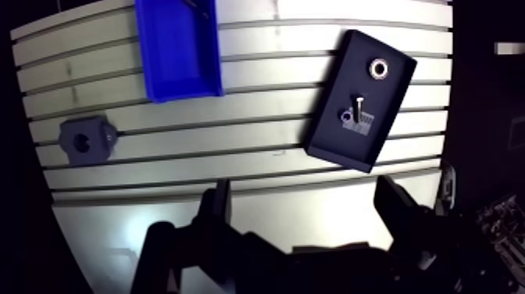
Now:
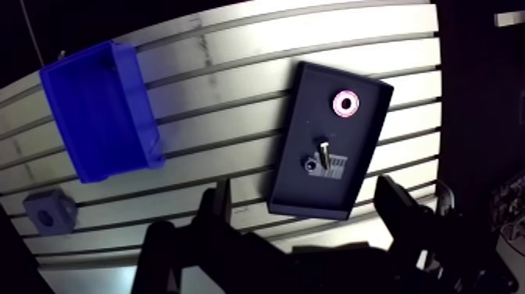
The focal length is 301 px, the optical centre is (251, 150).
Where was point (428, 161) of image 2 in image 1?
[436, 135]
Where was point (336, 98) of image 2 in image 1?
[372, 63]
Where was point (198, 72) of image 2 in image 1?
[266, 23]
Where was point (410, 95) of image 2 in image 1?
[427, 75]
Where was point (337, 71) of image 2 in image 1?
[376, 41]
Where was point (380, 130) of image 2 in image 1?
[402, 99]
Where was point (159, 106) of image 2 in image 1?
[227, 46]
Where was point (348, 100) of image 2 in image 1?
[381, 66]
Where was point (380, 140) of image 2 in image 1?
[402, 107]
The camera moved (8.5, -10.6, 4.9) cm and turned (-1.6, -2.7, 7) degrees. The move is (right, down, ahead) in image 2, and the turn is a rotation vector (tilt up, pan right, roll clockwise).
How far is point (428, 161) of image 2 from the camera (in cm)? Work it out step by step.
Match in image 1: (436, 135)
Lens distortion: too large to triangulate
Depth: about 43.4 cm
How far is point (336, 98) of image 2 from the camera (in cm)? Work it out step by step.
Match in image 1: (372, 63)
Lens distortion: too large to triangulate
Depth: about 36.8 cm
